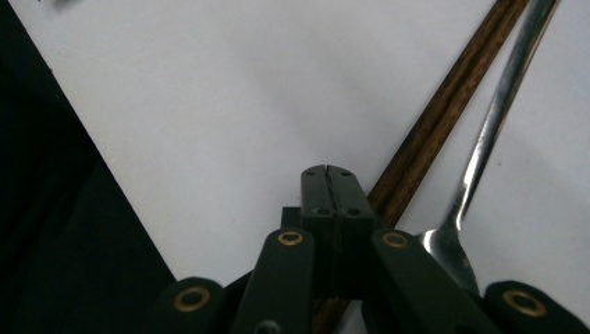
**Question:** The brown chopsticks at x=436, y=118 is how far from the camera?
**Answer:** 0.115 meters

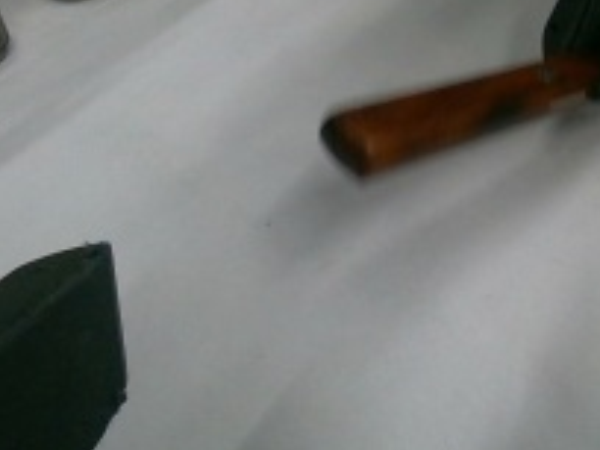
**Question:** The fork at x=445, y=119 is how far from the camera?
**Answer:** 0.140 meters

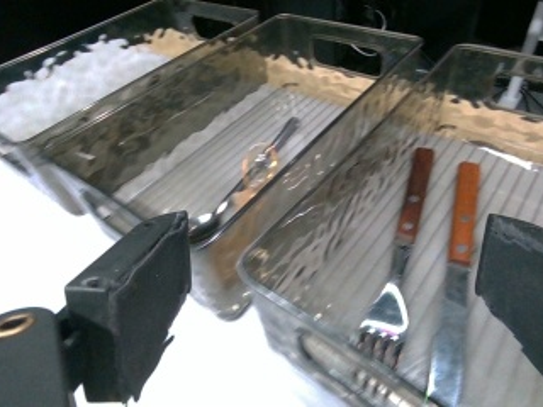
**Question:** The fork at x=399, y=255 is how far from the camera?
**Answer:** 0.239 meters

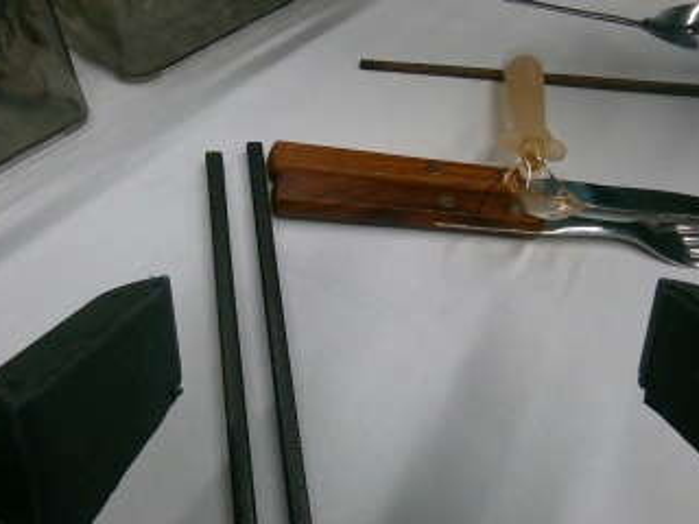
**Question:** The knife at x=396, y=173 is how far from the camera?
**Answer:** 0.176 meters

